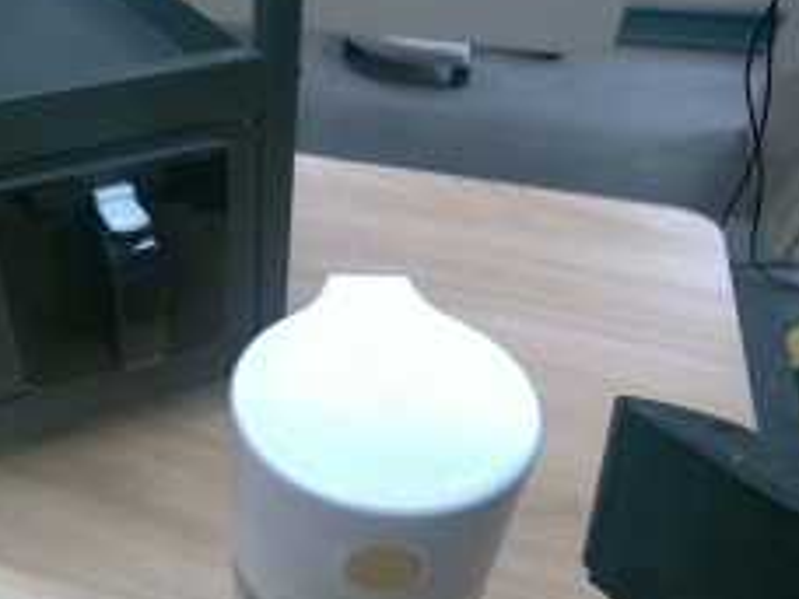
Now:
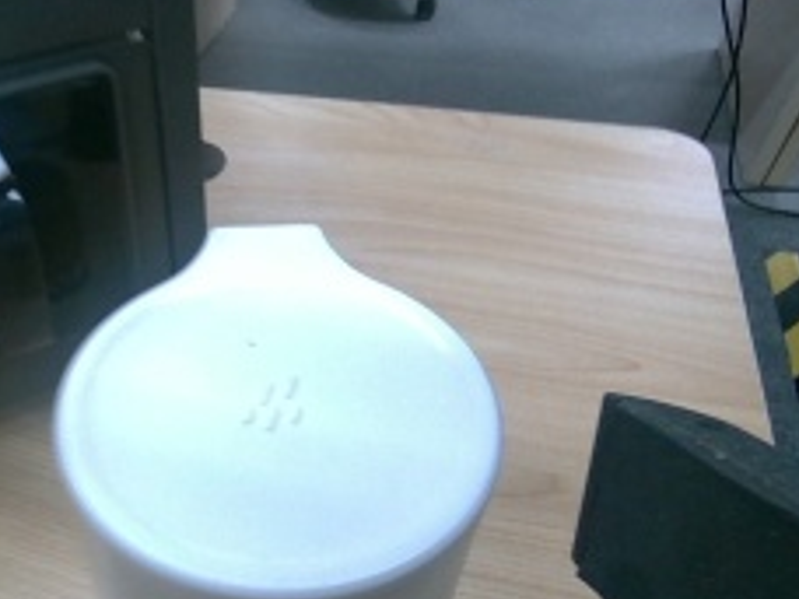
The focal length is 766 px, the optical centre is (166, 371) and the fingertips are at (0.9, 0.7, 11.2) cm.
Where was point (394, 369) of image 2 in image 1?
[468, 378]
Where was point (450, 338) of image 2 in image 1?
[508, 361]
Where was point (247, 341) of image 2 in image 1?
[363, 353]
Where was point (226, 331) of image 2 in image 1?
[348, 345]
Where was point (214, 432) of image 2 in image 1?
[345, 409]
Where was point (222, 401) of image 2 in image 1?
[350, 389]
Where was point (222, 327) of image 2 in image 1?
[345, 343]
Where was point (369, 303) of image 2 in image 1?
[448, 333]
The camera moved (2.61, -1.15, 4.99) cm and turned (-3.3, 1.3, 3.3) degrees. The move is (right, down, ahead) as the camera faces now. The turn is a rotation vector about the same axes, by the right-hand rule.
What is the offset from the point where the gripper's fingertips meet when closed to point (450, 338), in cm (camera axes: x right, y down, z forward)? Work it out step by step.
Same point in image 1: (508, 361)
Lens distortion: small
Without the rotation = (508, 361) rotated by (3.3, -1.3, -3.3) degrees = (486, 298)
Parallax in y = 298 − 338 = -40 px
Pixels from centre = 298 − 371 = -73 px
Depth = (focal length × move down − pixels from centre × move ahead) ÷ parallax = (766 × (-1.15) − (-73) × 4.99) ÷ (-40) = (-880.9 − (-364.27)) ÷ (-40) = -516.63 ÷ (-40) = 12.9 cm
Right of the camera = (x − centre x) × depth ÷ focal length = (450 − 166) × 12.9 ÷ 766 = 4.8 cm
Down from the camera = (y − centre y) × depth ÷ focal length = (338 − 371) × 12.9 ÷ 766 = -0.6 cm
From the fingertips = (right, down, depth) − fingertips = (4.8, -0.6, 12.9) − (0.9, 0.7, 11.2) = (3.9, -1.3, 1.7) cm
Between the fingers? no
